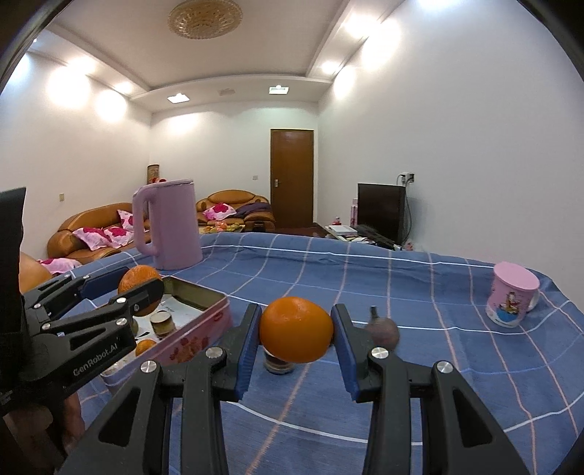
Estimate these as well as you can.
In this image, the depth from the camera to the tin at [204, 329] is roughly 0.24 metres.
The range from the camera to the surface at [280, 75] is 2.87 metres.
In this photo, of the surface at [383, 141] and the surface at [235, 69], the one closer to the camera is the surface at [383, 141].
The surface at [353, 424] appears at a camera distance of 0.15 metres.
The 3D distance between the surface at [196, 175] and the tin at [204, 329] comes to 4.52 metres.
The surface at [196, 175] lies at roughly 4.03 metres from the camera.
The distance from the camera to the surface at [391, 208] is 1.62 metres.
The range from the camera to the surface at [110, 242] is 1.85 metres.
